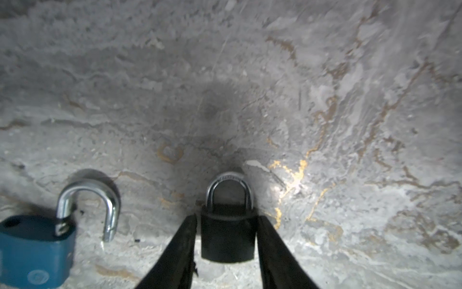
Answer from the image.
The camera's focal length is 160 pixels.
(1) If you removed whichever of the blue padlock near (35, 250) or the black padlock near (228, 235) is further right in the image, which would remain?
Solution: the blue padlock
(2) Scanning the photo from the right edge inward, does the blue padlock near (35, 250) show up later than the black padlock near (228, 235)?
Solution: yes
